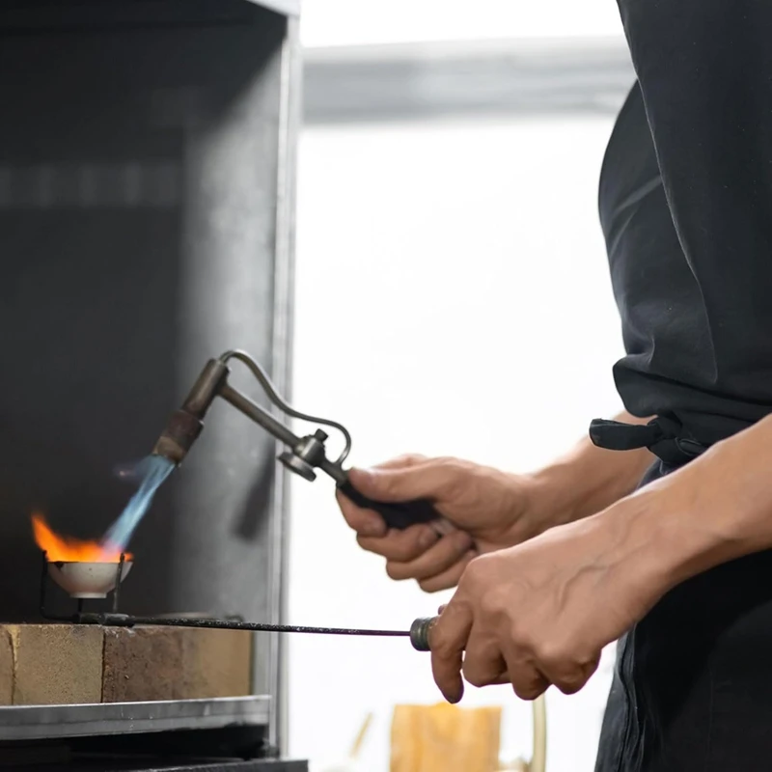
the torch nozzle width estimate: 2 cm
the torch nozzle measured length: 9 cm
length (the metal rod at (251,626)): 20 cm
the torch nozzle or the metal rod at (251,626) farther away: The torch nozzle
